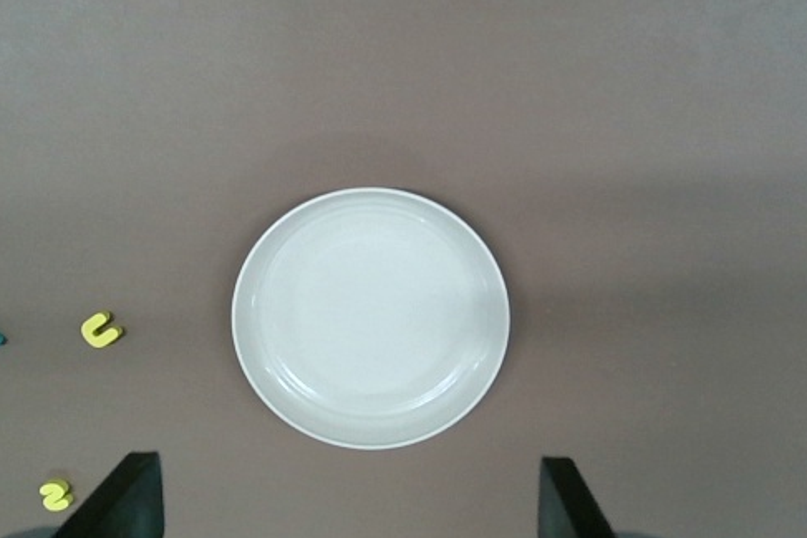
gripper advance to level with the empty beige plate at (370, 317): 31 centimeters
